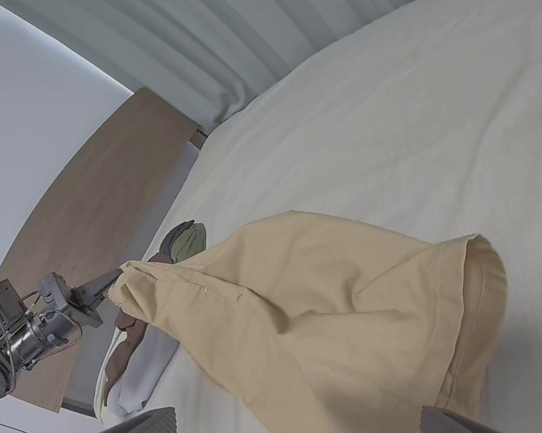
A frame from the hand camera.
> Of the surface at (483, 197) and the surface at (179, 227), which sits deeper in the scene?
The surface at (179, 227).
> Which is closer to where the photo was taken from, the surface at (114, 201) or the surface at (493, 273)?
The surface at (493, 273).
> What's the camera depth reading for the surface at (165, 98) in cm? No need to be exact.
135 cm.
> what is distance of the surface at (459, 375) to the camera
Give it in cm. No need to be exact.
12 cm.
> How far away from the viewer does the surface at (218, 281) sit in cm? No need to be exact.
31 cm.
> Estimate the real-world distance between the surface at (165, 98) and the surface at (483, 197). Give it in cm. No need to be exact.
150 cm.
